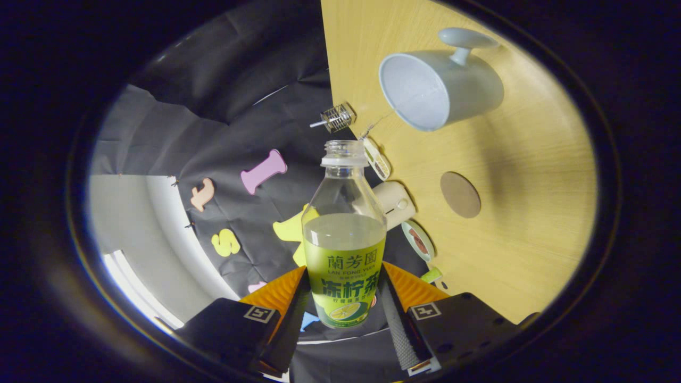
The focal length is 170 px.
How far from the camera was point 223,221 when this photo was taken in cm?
84.0

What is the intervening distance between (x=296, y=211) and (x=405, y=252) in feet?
2.024

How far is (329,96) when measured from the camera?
76.9cm

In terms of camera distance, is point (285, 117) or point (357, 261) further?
point (285, 117)

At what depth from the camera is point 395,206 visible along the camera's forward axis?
47.4 cm

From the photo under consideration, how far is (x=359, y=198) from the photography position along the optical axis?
0.107m

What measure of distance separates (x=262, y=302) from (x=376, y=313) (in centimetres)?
105.9

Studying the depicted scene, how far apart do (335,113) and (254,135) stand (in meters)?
0.598

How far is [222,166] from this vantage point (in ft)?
2.798

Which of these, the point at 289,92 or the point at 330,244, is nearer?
the point at 330,244

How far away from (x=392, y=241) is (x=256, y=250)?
76.4cm

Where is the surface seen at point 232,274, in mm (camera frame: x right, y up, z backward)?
(-778, -633, -860)

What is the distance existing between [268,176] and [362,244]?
0.873 metres

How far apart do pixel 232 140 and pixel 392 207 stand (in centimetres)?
100.4

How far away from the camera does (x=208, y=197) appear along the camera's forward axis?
0.841 m

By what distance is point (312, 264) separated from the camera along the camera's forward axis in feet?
0.359

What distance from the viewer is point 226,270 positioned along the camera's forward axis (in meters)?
0.859

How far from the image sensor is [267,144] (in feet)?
2.729

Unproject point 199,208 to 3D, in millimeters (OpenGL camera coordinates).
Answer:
(-1003, -110, -851)

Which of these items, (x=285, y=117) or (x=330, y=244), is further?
(x=285, y=117)

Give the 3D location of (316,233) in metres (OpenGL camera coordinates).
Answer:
(-0.017, -0.027, -0.101)
